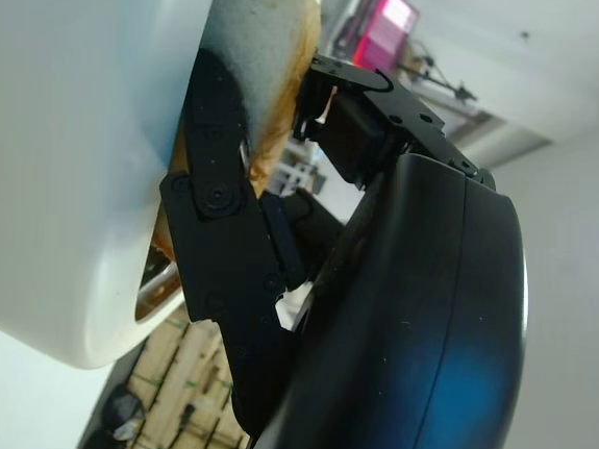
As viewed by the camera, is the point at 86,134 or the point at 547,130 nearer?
the point at 86,134

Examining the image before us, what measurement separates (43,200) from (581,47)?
11.024 feet

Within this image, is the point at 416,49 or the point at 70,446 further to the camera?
the point at 416,49

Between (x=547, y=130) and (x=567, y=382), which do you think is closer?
(x=567, y=382)

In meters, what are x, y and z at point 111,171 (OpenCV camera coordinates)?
(-0.046, -0.013, 0.077)

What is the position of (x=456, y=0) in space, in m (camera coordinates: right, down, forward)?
(1.196, -1.702, 2.348)

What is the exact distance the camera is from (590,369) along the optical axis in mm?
2165

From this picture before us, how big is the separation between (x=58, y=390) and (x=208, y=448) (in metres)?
2.936

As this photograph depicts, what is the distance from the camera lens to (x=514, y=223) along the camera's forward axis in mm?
71

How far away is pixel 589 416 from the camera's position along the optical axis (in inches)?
81.04

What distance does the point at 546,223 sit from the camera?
2.934 metres

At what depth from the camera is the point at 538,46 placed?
7.890 ft

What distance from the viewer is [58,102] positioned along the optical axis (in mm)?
71

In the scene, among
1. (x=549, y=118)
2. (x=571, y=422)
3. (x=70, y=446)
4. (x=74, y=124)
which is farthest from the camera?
(x=549, y=118)

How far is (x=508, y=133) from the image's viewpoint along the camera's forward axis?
346.2cm

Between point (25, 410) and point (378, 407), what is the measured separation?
0.463 metres

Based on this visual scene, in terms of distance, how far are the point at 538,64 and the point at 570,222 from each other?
1.383 meters

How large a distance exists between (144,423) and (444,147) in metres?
3.275

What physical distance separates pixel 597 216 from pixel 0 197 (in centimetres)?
350.2

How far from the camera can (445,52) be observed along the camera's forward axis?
9.144ft

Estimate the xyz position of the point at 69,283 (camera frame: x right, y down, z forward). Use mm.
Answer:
(-64, 17, 87)

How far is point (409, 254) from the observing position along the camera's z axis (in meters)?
0.061

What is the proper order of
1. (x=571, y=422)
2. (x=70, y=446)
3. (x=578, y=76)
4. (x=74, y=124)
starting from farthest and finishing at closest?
(x=578, y=76), (x=571, y=422), (x=70, y=446), (x=74, y=124)
